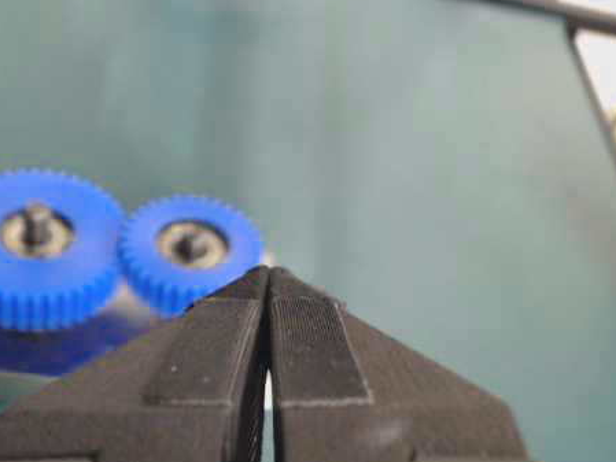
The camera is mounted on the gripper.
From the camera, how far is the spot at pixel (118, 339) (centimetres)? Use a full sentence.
In camera coordinates, the spot at pixel (118, 339) has a depth of 41.6 cm.
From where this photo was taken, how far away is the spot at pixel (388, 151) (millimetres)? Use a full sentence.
The z-distance from the camera to the spot at pixel (388, 151) is 619 mm.
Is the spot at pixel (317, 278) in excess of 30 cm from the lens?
Yep
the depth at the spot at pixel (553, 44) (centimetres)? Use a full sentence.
In camera coordinates, the spot at pixel (553, 44) has a depth of 80.2 cm.
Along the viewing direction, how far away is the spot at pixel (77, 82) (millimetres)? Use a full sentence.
The camera sees the spot at pixel (77, 82) at a depth of 593 mm.
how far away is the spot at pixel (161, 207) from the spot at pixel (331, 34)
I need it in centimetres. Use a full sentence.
The segment joining the spot at pixel (331, 34) and the spot at pixel (161, 207) has a length of 35.8 cm.
